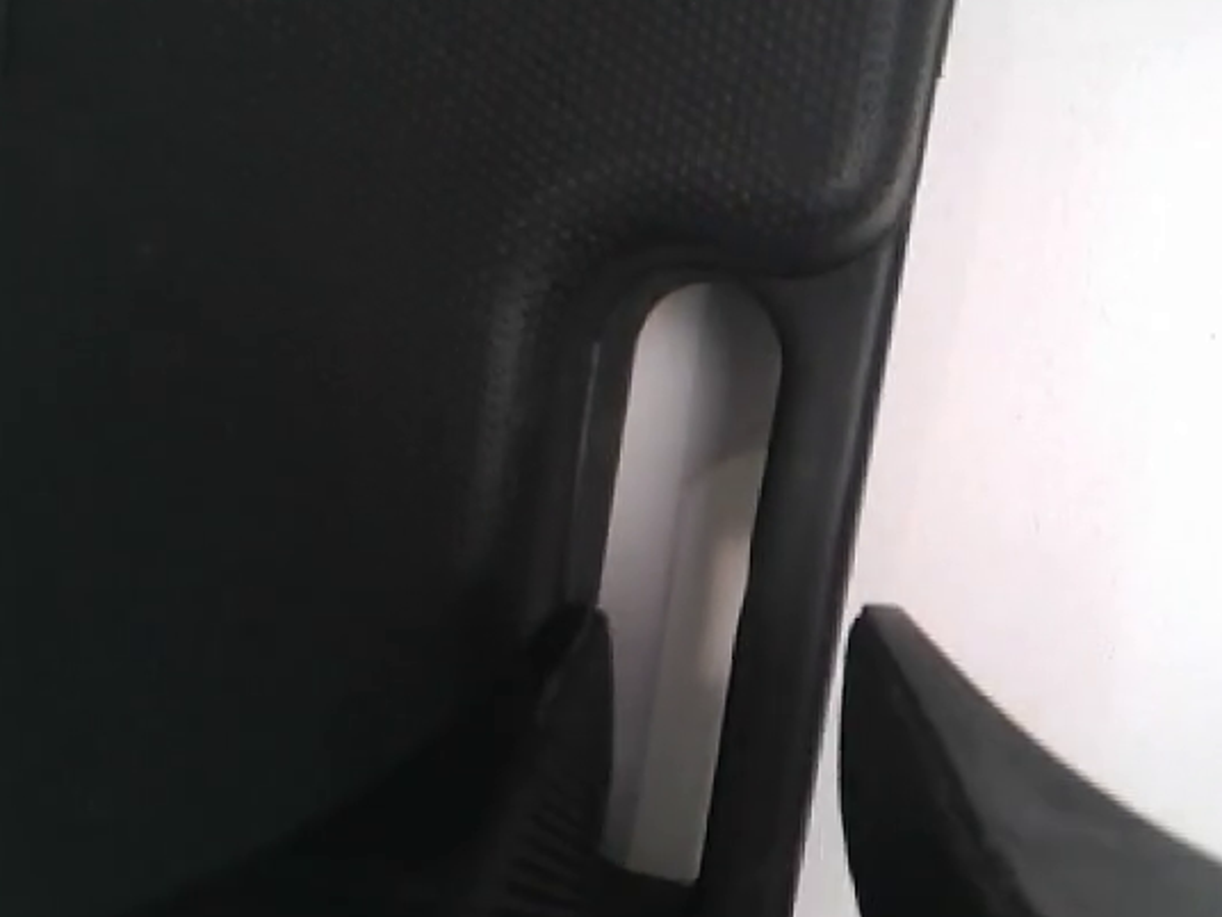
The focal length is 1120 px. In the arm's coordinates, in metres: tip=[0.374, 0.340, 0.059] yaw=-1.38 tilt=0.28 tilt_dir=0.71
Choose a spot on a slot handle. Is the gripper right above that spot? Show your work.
Slot handle: at (696, 569)
Where the gripper would land: (751, 654)
Gap right in the image ≈ -0.012 m
Gap up in the image ≈ 0.001 m
Image right, in the arm's axes = (cos(yaw), sin(yaw)) = (cos(-1.38), sin(-1.38)) = (0.190, -0.982)
Image up, in the arm's axes = (-sin(yaw), cos(yaw)) = (0.982, 0.190)
Move = gap right * image right + gap up * image up = -0.012 * (0.190, -0.982) + 0.001 * (0.982, 0.190) = (-0.001, 0.012) m
Goal = tip + move = (0.374, 0.340) + (-0.001, 0.012) = (0.373, 0.352) m
Length of the move = sqrt((-0.001)^2 + 0.012^2) = 0.012 m
Lined up (within 0.02 m)? 0.012 < 0.02, so yes
